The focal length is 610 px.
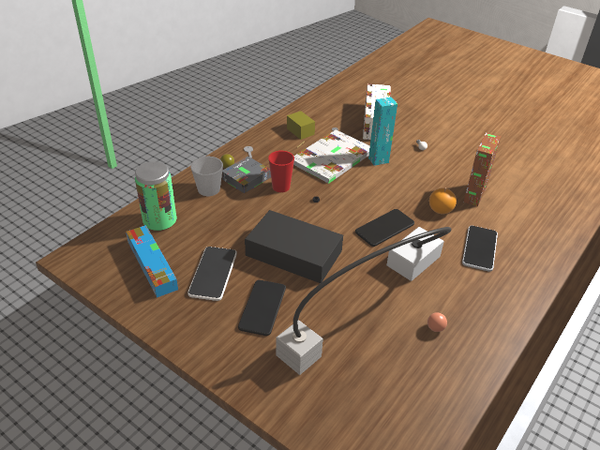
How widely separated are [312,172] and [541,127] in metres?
0.764

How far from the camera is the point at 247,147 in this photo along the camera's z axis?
1.753m

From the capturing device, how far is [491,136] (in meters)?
1.534

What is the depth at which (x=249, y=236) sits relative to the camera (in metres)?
1.391

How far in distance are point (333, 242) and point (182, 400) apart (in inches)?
44.02

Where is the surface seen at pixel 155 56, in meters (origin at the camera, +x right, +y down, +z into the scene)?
(-0.938, -1.089, 3.942)

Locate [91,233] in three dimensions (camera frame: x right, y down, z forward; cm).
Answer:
(-50.1, 2.1, 146.3)

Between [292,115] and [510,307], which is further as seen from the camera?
[292,115]

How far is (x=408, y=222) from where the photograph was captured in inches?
59.56

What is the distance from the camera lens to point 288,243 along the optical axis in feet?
4.520

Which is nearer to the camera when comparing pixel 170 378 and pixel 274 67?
pixel 170 378

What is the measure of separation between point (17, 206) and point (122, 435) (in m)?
1.437

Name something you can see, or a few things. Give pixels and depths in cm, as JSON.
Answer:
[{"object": "box", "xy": [382, 130], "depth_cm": 163.6}, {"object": "cup", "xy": [207, 181], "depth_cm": 154.1}]

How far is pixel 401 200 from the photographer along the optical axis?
1.593m

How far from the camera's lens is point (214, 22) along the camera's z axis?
411.3 centimetres

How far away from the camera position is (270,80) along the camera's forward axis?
4027 mm

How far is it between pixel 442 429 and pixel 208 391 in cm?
43.6

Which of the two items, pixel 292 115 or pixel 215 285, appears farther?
pixel 292 115
